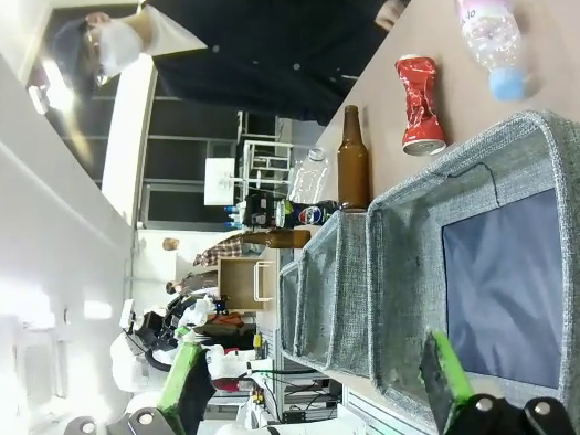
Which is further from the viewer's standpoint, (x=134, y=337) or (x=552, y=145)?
(x=134, y=337)

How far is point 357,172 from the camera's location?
676 millimetres

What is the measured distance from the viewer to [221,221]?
18.096 feet

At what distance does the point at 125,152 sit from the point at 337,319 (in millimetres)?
5309

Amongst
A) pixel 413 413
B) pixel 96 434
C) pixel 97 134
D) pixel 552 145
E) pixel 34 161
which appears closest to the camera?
pixel 96 434

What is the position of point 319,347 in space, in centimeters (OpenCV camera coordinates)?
(5.6, 24.8, 73.9)

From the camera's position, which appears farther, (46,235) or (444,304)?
(46,235)

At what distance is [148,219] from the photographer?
17.581 feet

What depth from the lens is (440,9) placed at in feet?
1.453

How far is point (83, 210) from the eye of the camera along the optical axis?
11.882 ft

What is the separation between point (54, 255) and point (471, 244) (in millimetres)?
3403

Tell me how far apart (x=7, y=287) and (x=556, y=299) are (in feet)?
9.589

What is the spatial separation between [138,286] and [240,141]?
244.5 centimetres

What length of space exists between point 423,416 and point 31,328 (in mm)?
3039

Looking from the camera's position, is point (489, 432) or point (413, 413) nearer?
point (489, 432)

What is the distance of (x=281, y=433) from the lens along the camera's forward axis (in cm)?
96.3

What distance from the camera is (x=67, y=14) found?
407.6cm

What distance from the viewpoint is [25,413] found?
213.8 centimetres

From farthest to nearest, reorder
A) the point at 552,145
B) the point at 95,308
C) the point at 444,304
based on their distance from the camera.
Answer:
the point at 95,308
the point at 444,304
the point at 552,145

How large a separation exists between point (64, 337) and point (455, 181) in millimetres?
3534

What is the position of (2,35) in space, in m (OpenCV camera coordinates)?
(-2.669, -1.720, 2.778)

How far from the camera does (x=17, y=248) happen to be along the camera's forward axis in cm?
239.6

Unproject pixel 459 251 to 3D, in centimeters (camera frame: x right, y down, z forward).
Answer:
(18.0, 3.5, 40.1)
